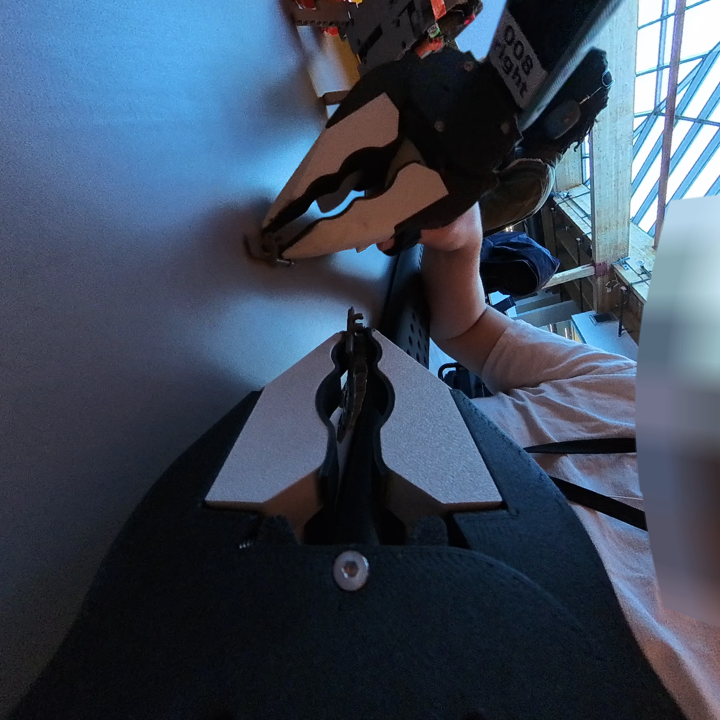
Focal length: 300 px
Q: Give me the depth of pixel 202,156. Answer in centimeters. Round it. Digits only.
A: 14
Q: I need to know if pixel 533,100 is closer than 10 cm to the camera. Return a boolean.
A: false
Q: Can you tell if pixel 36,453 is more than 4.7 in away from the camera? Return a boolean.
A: false
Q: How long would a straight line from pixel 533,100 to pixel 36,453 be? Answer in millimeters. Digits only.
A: 258
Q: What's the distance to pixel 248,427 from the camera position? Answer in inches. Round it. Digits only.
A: 3
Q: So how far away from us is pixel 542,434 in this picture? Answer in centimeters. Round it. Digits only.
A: 34
